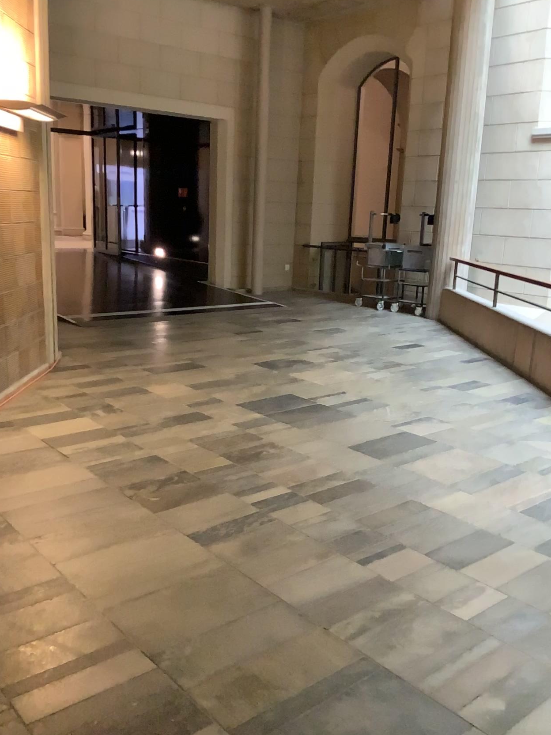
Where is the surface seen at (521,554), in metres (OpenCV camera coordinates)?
(1.11, 0.85, 3.20)

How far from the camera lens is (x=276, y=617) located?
2648 mm

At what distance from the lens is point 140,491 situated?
3738 mm

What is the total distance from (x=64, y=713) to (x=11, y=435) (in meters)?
2.71

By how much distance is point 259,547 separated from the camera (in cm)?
318

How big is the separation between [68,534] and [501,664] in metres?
1.93

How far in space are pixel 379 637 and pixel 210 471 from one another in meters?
1.73

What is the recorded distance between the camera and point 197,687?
7.38 ft

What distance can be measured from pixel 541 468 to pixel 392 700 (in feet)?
8.04

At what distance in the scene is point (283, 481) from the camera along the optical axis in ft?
13.0

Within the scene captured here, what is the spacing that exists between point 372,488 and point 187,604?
1514 mm

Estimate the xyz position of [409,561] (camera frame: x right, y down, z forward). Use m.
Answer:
(0.59, 0.85, 3.10)

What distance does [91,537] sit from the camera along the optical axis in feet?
10.5

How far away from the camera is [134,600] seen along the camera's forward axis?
8.91ft

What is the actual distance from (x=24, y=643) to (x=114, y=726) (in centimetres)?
55

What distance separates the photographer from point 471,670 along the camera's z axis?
7.80 ft

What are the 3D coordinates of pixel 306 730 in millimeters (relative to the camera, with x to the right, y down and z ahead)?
(91, 1068, 2073)

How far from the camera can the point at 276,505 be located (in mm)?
3654
